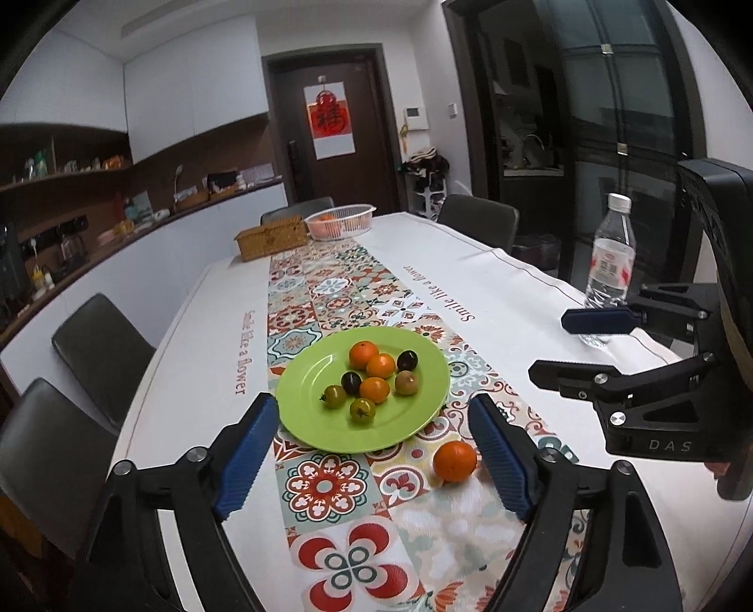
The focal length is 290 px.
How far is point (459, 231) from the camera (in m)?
0.87
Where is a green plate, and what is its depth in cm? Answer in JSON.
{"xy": [330, 430], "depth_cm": 30.1}
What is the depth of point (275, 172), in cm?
185.0
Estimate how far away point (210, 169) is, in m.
1.68
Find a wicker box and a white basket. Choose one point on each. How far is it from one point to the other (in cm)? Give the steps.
Wicker box: at (283, 234), depth: about 96.4 cm
White basket: at (351, 220), depth: about 95.1 cm
Difference in the image plane: about 24.8 cm
Depth difference = 96.4 - 95.1 = 1.3 cm
Distance = sqrt(difference in the image plane^2 + depth difference^2) = sqrt(24.8^2 + 1.3^2) = 24.8 cm
